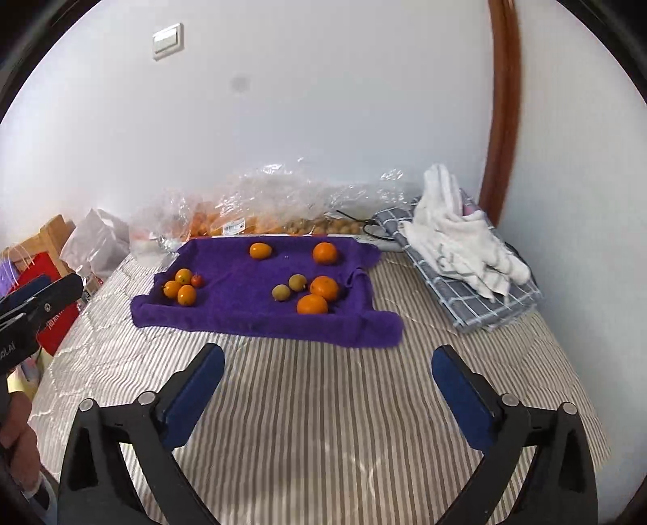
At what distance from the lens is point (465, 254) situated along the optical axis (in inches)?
13.70

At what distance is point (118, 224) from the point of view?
588 millimetres

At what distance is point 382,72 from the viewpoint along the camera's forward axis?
39.8 centimetres

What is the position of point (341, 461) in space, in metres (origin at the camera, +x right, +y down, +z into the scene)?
(0.012, 0.176, 0.188)

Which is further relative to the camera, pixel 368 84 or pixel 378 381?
pixel 368 84

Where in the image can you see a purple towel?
(243, 311)

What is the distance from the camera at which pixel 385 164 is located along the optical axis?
0.535m

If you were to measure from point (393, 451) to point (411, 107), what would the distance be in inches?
24.34

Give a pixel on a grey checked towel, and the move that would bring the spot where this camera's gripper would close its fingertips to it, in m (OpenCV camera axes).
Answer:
[468, 308], offset (0.196, 0.012, 0.184)

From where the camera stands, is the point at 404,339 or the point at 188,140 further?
the point at 188,140

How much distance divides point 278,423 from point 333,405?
61mm

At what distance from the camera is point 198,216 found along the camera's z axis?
513 millimetres

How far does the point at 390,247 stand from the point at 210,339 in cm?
36.0

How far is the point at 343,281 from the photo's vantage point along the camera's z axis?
378mm

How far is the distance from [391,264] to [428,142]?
0.320 metres

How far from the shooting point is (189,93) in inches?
15.58

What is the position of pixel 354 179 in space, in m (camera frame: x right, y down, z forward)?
(0.060, -0.220, 0.546)

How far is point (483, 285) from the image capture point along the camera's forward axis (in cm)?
33.3

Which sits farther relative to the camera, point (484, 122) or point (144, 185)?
point (144, 185)
